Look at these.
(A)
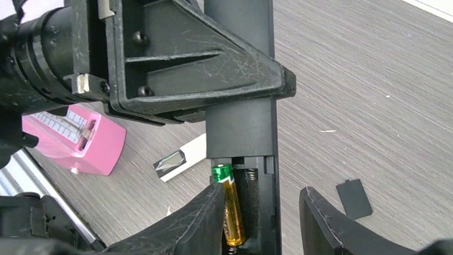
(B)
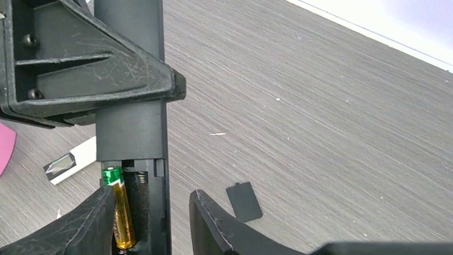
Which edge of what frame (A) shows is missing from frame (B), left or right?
left
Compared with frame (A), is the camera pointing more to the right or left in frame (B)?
right
